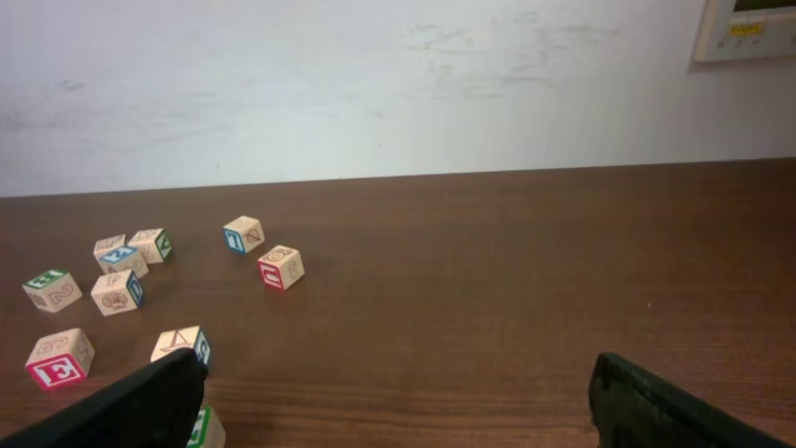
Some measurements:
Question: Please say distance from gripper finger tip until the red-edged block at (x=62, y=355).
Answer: 34.1 centimeters

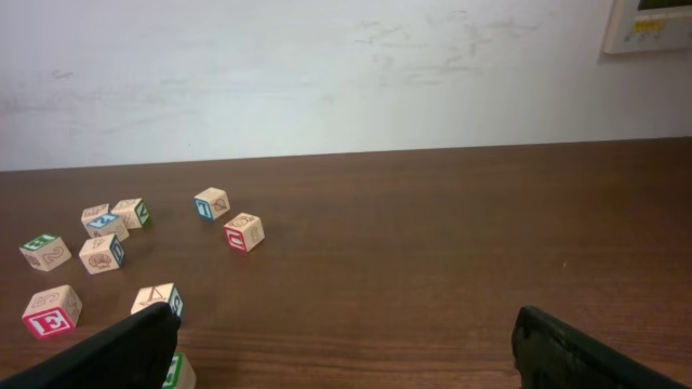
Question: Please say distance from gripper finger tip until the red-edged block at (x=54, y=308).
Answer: 34.1 centimeters

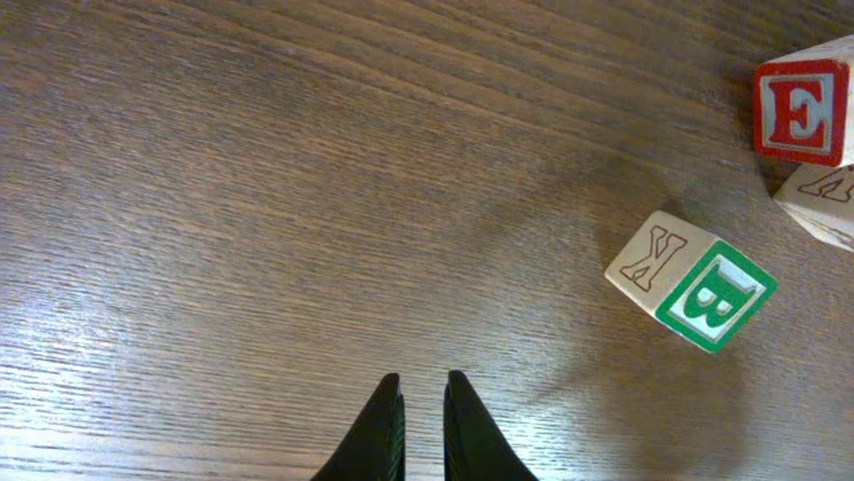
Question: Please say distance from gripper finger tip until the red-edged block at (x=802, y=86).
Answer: 13.6 centimeters

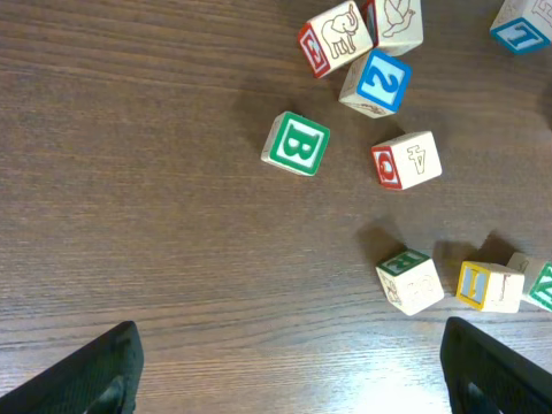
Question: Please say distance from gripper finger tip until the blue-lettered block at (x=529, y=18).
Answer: 26.8 centimeters

